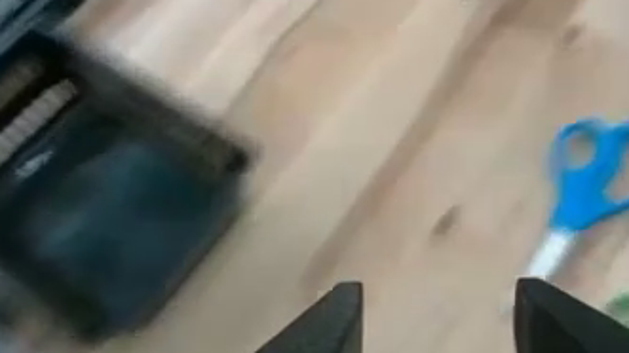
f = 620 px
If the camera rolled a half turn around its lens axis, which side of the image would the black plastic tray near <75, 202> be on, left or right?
Right

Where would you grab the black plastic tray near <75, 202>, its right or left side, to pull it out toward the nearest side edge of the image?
Left

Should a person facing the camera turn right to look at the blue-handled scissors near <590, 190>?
No

